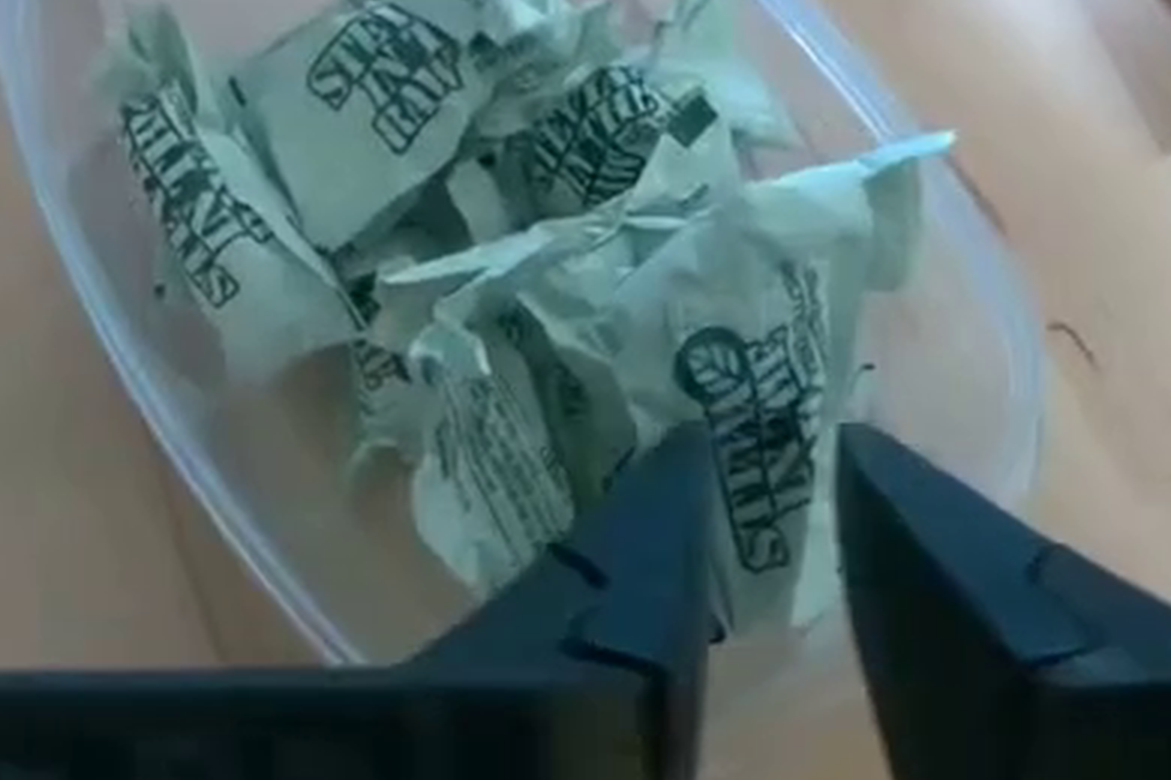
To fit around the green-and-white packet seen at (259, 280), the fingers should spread 1.4 cm.
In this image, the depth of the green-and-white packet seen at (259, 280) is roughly 12.6 cm.
